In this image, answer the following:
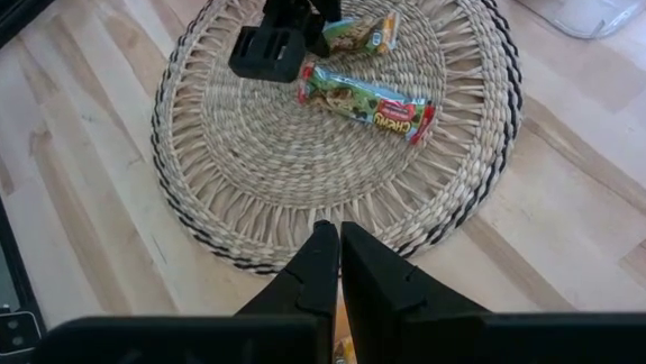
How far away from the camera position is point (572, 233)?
0.914ft

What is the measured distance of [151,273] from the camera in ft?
1.174

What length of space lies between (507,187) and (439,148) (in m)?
0.061

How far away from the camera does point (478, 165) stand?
0.305 meters

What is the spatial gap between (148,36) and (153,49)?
0.96 inches

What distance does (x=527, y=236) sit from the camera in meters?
0.285

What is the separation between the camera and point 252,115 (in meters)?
0.372

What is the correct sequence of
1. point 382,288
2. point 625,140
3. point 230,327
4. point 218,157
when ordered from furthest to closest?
point 218,157 > point 625,140 > point 382,288 > point 230,327

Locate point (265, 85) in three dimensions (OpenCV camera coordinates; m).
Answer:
(-0.060, -0.100, 0.378)

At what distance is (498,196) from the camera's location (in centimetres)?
29.9

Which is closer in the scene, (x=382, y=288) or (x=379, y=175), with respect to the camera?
(x=382, y=288)

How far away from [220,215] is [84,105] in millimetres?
257

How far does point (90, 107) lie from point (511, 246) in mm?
485

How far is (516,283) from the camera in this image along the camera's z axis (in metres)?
0.279

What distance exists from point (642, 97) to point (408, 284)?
0.334 m

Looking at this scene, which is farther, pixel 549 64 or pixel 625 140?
pixel 549 64

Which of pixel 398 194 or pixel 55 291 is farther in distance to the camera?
pixel 55 291

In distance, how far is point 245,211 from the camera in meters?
0.347

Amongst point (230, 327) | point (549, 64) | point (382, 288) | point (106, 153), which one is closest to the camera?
point (230, 327)

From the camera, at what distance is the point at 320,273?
73mm

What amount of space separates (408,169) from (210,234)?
0.194 meters

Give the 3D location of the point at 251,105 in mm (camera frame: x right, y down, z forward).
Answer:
(-75, -80, 376)

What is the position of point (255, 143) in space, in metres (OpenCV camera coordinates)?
(-0.068, -0.039, 0.364)
